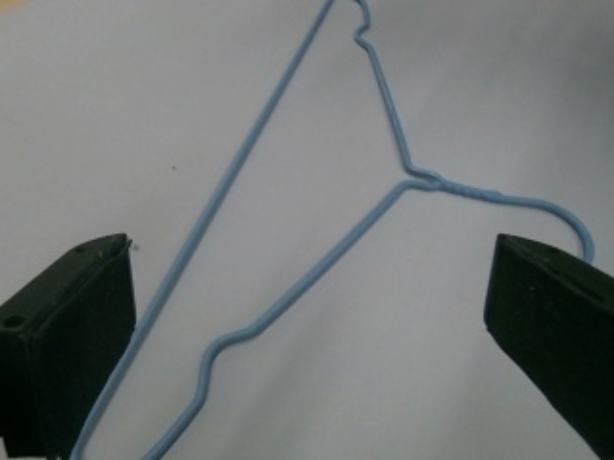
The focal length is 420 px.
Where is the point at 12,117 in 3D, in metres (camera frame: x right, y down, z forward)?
(-0.201, -0.077, 0.265)

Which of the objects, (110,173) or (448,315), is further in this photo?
(110,173)

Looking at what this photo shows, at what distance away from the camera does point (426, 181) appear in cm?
25.0

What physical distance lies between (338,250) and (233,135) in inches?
4.17

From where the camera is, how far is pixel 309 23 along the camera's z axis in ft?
1.12

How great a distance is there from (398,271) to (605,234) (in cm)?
11.4

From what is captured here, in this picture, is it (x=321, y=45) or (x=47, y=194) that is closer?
(x=47, y=194)

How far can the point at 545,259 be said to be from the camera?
0.08m

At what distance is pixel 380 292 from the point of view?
20.8cm

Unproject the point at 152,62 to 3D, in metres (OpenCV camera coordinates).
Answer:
(-0.117, -0.128, 0.305)

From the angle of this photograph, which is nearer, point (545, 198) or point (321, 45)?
point (545, 198)

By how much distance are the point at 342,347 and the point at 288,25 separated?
267 millimetres

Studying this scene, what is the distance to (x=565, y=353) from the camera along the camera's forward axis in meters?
0.07

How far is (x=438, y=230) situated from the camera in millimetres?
231

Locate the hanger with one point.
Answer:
[357,234]

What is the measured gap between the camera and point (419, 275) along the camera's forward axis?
0.21 metres

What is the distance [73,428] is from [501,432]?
0.17 metres

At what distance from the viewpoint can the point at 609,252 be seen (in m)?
0.23
